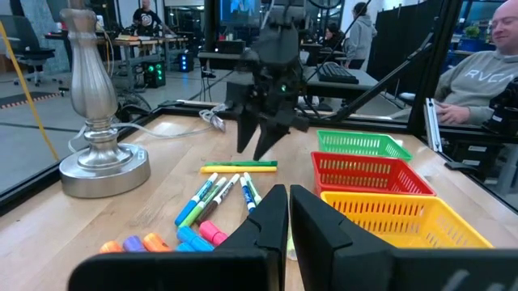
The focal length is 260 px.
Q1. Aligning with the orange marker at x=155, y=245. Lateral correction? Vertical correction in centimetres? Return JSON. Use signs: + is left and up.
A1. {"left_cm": 12.7, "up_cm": -14.3}

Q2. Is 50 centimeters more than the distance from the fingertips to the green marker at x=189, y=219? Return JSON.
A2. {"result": true}

